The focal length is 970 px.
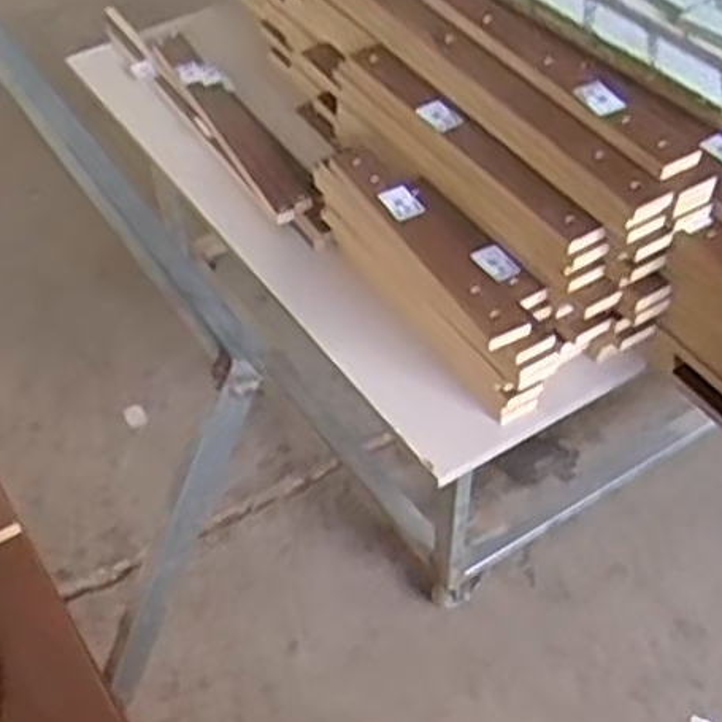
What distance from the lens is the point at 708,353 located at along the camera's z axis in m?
1.211

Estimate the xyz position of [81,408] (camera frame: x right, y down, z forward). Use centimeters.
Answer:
(-61.3, 10.6, 212.2)

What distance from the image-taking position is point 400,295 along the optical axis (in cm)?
132.1

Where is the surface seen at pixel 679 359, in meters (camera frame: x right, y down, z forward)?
(0.411, 0.000, 1.263)

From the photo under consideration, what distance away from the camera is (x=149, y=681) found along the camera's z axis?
1595mm

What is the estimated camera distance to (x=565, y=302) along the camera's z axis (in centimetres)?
124.0

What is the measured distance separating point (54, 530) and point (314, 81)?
98.9 centimetres

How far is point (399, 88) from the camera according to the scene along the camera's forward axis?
1337mm

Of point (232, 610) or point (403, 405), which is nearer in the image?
point (403, 405)

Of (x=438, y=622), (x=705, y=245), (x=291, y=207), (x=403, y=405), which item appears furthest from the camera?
(x=438, y=622)

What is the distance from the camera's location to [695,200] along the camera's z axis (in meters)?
1.157

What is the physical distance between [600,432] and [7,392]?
1.256 metres

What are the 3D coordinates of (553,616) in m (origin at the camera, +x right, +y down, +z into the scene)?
(0.349, 0.465, 1.733)

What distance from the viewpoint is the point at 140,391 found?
6.966 feet

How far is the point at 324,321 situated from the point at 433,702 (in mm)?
709

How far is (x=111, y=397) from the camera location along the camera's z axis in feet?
6.966

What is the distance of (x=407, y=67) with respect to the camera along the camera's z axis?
54.83 inches

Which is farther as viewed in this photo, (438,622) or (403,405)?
(438,622)

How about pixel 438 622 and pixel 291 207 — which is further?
pixel 438 622

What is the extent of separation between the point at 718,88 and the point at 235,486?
41.99 inches

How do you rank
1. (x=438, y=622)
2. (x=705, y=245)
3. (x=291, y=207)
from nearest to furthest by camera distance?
(x=705, y=245) < (x=291, y=207) < (x=438, y=622)

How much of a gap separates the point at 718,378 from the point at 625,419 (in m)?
0.816

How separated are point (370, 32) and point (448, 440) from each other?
0.593 meters
